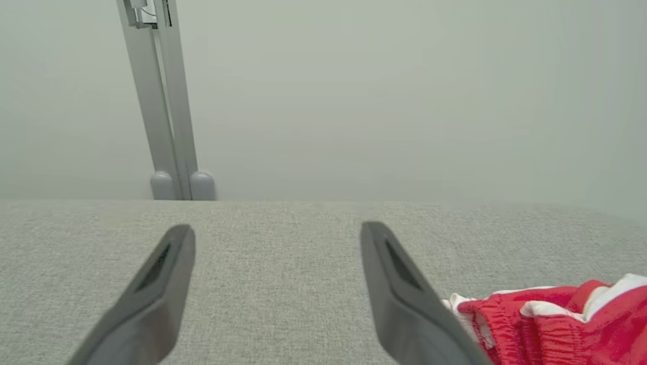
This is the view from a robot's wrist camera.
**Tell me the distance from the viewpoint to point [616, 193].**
71.0 centimeters.

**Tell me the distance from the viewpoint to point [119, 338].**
6.8 centimeters.

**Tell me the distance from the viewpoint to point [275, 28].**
55.9 centimeters.

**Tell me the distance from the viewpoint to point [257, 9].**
54.7 centimeters.

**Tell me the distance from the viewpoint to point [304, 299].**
27.6 centimeters.

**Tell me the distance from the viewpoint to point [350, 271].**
30.6 centimeters.

